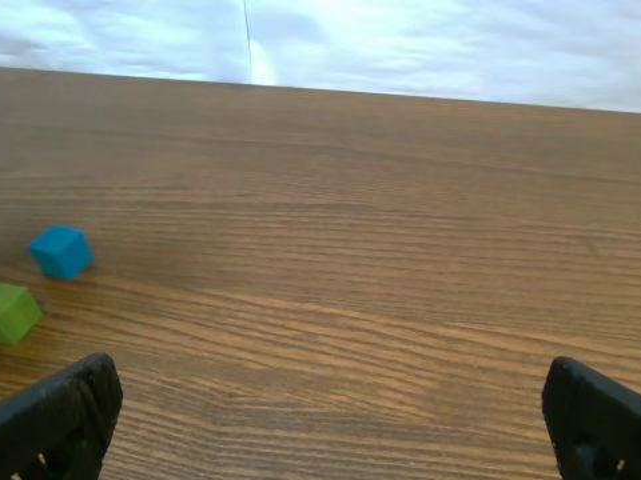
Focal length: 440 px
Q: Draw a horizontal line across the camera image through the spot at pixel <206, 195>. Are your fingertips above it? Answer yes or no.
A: No.
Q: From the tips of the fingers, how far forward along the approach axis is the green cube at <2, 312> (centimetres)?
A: 13.3
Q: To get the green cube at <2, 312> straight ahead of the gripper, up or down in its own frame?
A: down
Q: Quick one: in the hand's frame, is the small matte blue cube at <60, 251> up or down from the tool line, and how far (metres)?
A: 0.074 down
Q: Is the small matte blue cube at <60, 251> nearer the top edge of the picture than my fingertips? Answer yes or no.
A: Yes.
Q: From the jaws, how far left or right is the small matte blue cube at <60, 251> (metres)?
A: 0.190 to the left
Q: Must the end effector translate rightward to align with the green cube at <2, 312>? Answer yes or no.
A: No.
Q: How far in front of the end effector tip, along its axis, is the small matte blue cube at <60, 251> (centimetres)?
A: 18.8
